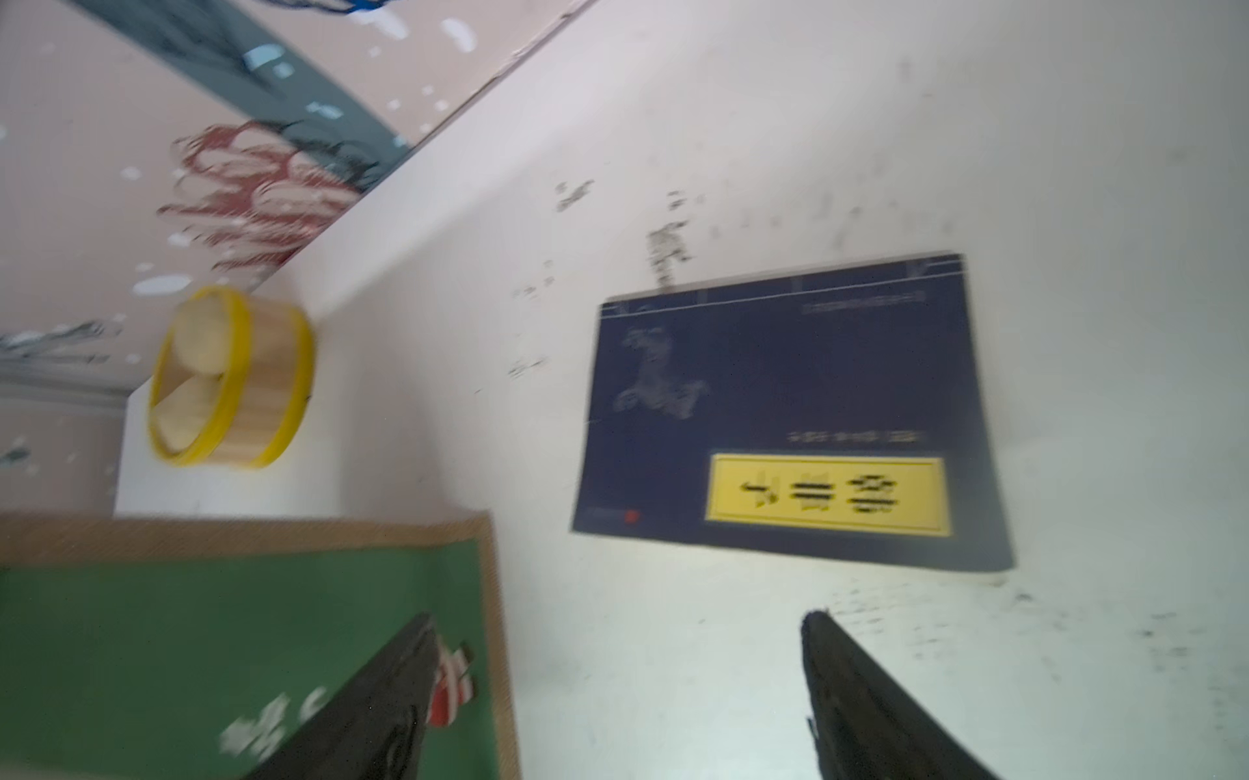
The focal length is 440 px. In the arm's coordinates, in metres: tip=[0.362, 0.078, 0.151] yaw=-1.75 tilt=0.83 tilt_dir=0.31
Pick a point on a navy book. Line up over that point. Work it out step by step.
Navy book: pixel (787, 420)
Spot straight below the gripper: (754, 564)
Gap right in the picture ≈ 0.022 m
Gap up in the picture ≈ 0.063 m
Picture right, in the arm's axes = (cos(yaw), sin(yaw)) = (cos(-1.75), sin(-1.75)) = (-0.178, -0.984)
Picture up, in the arm's axes = (-sin(yaw), cos(yaw)) = (0.984, -0.178)
Move = gap right * picture right + gap up * picture up = 0.022 * (-0.178, -0.984) + 0.063 * (0.984, -0.178) = (0.058, -0.033) m
Target = tip + move = (0.362, 0.078) + (0.058, -0.033) = (0.420, 0.045) m
Distance to move = sqrt(0.058^2 + (-0.033)^2) = 0.067 m
Lined up before the move (within 0.02 m)? 0.067 >= 0.02, so no
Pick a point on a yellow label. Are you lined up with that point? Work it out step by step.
Yellow label: pixel (813, 491)
Spot straight below the gripper: (754, 564)
Gap right in the picture ≈ 0.032 m
Gap up in the picture ≈ 0.032 m
Picture right, in the arm's axes = (cos(yaw), sin(yaw)) = (cos(-1.75), sin(-1.75)) = (-0.178, -0.984)
Picture up, in the arm's axes = (-sin(yaw), cos(yaw)) = (0.984, -0.178)
Move = gap right * picture right + gap up * picture up = 0.032 * (-0.178, -0.984) + 0.032 * (0.984, -0.178) = (0.026, -0.037) m
Target = tip + move = (0.362, 0.078) + (0.026, -0.037) = (0.388, 0.041) m
Distance to move = sqrt(0.026^2 + (-0.037)^2) = 0.045 m
Lined up (within 0.02 m)? 0.045 >= 0.02, so no
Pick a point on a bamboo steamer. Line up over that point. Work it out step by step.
Bamboo steamer: pixel (231, 380)
Spot straight below the gripper: (754, 564)
Gap right in the picture ≈ -0.415 m
Gap up in the picture ≈ 0.118 m
Picture right, in the arm's axes = (cos(yaw), sin(yaw)) = (cos(-1.75), sin(-1.75)) = (-0.178, -0.984)
Picture up, in the arm's axes = (-sin(yaw), cos(yaw)) = (0.984, -0.178)
Move = gap right * picture right + gap up * picture up = -0.415 * (-0.178, -0.984) + 0.118 * (0.984, -0.178) = (0.190, 0.387) m
Target = tip + move = (0.362, 0.078) + (0.190, 0.387) = (0.552, 0.465) m
Distance to move = sqrt(0.190^2 + 0.387^2) = 0.431 m
Lined up before the move (within 0.02 m)? 0.431 >= 0.02, so no
